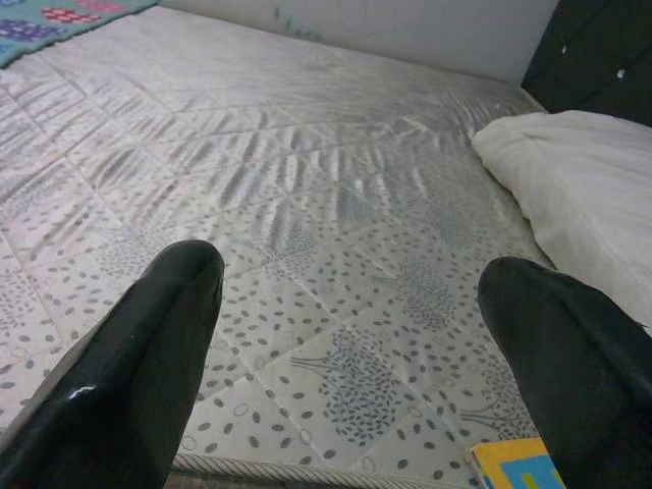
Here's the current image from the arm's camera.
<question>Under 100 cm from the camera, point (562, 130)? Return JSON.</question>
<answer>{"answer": true}</answer>
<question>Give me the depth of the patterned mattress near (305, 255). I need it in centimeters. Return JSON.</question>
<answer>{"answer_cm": 46.5}</answer>
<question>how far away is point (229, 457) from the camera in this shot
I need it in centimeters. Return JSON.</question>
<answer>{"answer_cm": 28.0}</answer>
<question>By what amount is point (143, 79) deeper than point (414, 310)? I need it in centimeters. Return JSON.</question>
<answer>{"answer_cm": 35.4}</answer>
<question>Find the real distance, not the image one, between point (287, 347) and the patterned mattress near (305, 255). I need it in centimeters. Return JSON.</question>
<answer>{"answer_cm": 13.1}</answer>
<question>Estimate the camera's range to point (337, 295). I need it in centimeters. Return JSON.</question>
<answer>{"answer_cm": 42.4}</answer>
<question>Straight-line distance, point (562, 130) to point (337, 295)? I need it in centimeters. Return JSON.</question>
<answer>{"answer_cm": 46.7}</answer>
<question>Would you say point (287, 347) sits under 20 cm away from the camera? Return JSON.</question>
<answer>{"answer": false}</answer>
